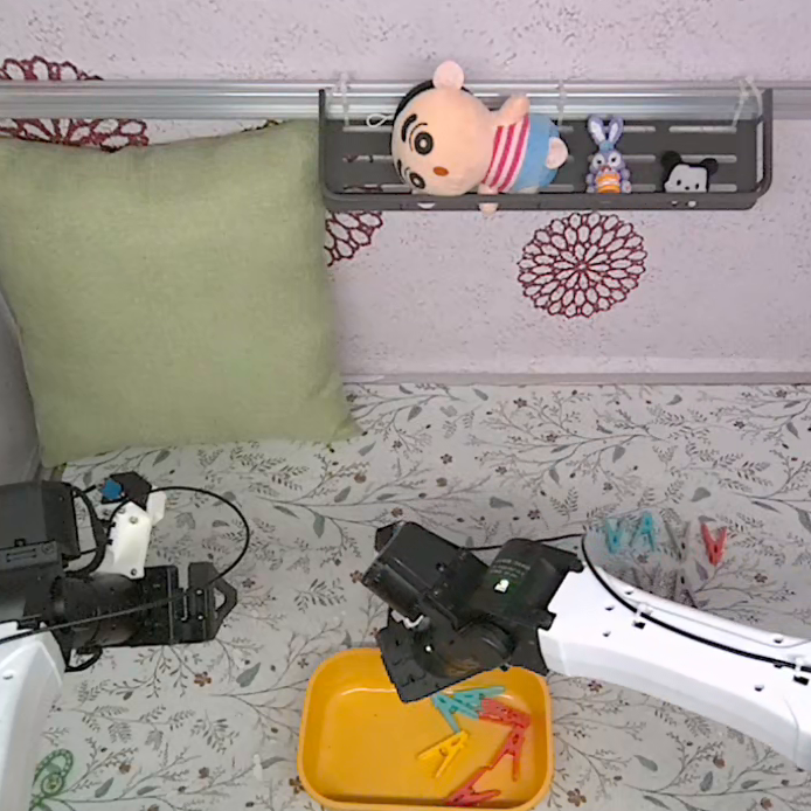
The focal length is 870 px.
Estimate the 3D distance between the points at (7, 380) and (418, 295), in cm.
54.6
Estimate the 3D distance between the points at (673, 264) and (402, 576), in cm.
71.4
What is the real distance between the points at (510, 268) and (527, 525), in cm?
34.5
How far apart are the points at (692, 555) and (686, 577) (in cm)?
3.6
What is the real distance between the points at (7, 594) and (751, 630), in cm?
46.8
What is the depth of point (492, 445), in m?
1.174
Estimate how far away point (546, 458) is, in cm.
115.7
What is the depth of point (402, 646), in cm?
72.9
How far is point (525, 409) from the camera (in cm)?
121.4
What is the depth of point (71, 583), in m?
0.600
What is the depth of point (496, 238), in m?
1.121
